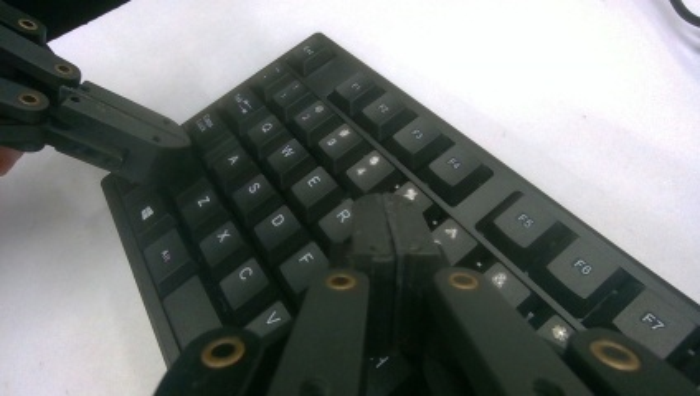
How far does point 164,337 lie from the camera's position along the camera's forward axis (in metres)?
0.12

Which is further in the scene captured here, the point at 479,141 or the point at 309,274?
the point at 479,141

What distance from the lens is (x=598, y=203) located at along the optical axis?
129 mm

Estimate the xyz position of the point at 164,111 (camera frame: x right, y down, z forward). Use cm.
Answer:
(-10.5, -4.9, 20.3)

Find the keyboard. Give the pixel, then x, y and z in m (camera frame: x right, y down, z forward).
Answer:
[273, 205], at (-0.028, 0.003, 0.131)

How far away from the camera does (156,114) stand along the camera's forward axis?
5.61 inches

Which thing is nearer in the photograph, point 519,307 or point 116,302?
point 519,307

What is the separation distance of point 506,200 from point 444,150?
28 mm

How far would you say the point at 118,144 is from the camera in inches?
5.12

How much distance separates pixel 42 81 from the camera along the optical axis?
0.13 m

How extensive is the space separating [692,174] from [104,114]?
0.689 feet

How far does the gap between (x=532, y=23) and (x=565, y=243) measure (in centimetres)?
13.3

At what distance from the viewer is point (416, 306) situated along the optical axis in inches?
2.98

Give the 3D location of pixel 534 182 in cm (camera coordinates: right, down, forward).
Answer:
(7.1, -0.6, 13.8)

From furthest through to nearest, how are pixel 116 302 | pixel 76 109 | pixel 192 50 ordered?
pixel 192 50, pixel 116 302, pixel 76 109

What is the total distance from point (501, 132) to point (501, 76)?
34 millimetres

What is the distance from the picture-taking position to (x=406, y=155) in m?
0.13

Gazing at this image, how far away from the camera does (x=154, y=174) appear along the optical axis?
14.1 cm
